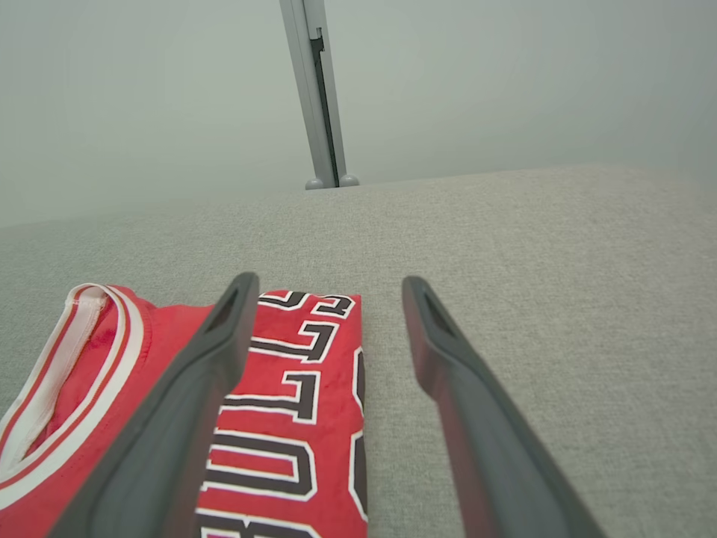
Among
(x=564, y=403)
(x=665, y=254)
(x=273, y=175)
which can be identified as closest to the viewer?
(x=564, y=403)

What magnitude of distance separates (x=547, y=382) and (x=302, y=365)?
0.137 metres

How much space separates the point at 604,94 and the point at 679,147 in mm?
181

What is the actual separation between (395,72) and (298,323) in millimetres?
537

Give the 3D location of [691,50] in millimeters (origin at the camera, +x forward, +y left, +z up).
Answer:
(551, -505, 331)

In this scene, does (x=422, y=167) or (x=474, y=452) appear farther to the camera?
(x=422, y=167)

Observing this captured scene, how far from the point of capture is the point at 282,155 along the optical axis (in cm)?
70.2

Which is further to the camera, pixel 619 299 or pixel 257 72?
pixel 257 72

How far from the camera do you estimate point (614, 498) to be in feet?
0.545

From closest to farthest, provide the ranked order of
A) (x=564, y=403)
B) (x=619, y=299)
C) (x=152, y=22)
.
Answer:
1. (x=564, y=403)
2. (x=619, y=299)
3. (x=152, y=22)

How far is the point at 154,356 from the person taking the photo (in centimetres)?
20.1

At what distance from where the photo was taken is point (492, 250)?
11.81 inches

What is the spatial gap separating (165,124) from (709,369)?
807mm

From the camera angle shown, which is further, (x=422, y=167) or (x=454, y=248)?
(x=422, y=167)

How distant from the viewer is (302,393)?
184 mm

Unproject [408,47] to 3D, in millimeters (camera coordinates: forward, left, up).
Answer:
(574, -79, 352)

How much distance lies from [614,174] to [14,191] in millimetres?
1160

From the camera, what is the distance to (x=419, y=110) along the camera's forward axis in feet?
2.088

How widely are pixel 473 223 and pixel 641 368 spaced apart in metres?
0.168

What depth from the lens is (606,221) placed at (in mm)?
321

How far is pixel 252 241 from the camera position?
1.146 ft

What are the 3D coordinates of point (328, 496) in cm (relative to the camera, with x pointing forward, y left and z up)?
(15.7, 1.3, -9.9)

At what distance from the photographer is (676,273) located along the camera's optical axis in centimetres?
26.7
